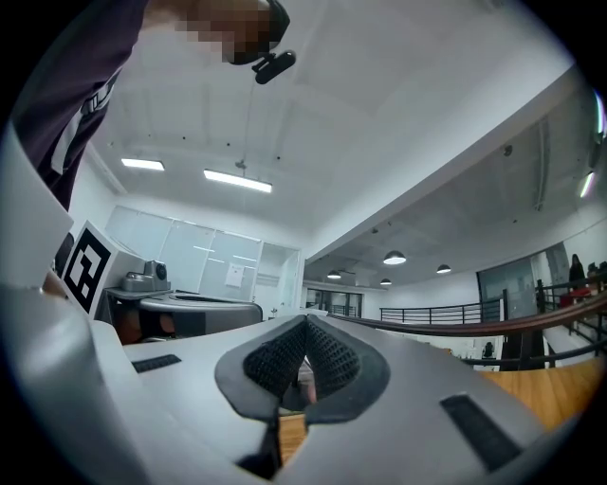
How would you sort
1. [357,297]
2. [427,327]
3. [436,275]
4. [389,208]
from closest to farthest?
[427,327], [389,208], [436,275], [357,297]

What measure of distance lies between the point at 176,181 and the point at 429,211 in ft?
24.18

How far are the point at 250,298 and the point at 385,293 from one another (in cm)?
750.9

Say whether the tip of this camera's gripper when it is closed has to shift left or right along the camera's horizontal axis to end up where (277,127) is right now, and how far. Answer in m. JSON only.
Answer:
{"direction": "left", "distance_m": 0.528}

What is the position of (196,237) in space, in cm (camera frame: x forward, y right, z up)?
(291.9, -256.7, 12.5)

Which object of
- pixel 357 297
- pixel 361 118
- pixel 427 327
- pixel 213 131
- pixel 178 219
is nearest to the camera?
pixel 427 327

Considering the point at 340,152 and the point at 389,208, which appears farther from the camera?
the point at 340,152

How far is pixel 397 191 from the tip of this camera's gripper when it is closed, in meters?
1.72

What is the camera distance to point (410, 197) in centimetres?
129.8

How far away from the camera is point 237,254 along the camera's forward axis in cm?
315.2

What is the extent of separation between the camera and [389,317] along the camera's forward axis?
7414 mm

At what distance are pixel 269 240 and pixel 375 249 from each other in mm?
4453

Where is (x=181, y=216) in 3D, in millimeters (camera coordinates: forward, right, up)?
(2919, -3111, 658)

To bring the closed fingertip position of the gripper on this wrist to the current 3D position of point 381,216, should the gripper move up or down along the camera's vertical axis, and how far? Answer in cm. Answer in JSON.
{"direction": "up", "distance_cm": 38.6}

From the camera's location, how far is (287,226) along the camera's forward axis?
12.456 ft

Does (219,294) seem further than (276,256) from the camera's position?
No

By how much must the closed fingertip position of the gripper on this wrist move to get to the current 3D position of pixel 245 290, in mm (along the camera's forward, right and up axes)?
(2859, -1332, -1012)

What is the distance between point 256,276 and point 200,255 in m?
1.39

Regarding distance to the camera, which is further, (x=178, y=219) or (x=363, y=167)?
(x=178, y=219)

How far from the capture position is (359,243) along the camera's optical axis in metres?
5.49

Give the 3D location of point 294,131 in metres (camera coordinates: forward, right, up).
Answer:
(2.347, -0.210, 2.146)

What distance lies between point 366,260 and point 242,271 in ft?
19.37

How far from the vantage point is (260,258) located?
10.873 feet

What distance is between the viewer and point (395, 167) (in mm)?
1437

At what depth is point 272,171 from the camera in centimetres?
316.6

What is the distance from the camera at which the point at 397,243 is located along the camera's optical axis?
506.2 cm

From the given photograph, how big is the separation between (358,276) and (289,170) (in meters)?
5.06
